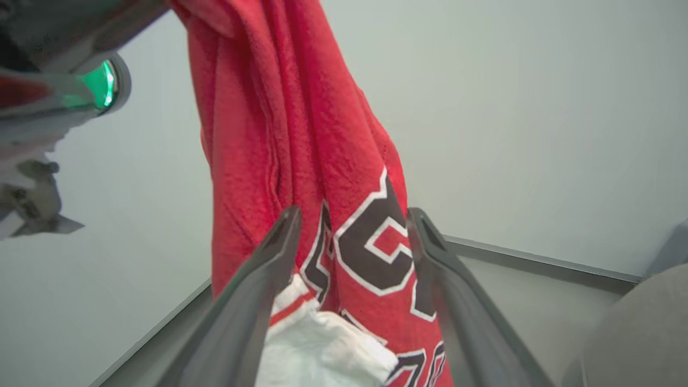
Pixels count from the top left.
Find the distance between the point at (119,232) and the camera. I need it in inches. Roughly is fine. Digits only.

18

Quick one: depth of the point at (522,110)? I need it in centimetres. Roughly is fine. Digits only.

48

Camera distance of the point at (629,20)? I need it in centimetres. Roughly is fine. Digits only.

36

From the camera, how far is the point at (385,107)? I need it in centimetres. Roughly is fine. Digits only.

60

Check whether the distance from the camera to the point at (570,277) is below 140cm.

Yes

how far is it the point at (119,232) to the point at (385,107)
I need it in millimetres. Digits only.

585

